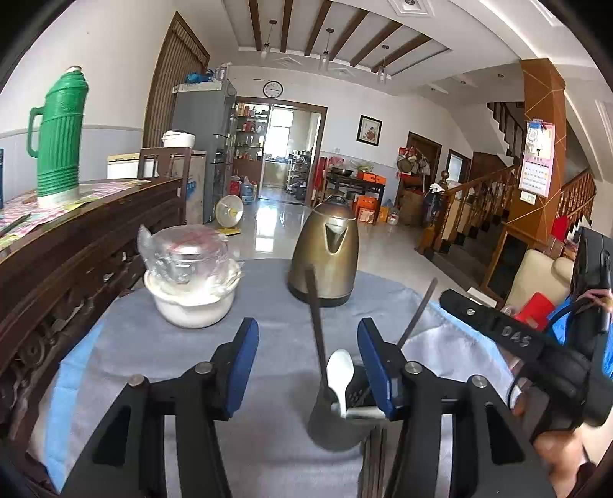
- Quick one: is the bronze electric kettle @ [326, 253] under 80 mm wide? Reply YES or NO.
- NO.
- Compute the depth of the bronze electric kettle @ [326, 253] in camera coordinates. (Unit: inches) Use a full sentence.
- The bronze electric kettle @ [326, 253] appears at a camera distance of 18.0 in.
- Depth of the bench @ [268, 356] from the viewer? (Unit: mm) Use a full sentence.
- From the viewpoint of this photo, the bench @ [268, 356] is 347 mm away.
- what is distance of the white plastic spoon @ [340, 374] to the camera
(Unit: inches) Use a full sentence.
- From where the picture was taken, the white plastic spoon @ [340, 374] is about 8.0 in away.
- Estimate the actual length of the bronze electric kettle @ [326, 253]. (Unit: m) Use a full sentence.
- A ruler laid along the bronze electric kettle @ [326, 253] would read about 0.204 m.
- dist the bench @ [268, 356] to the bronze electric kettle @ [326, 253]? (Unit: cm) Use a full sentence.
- Going straight from the bench @ [268, 356] to the bronze electric kettle @ [326, 253] covers 22.2 cm.
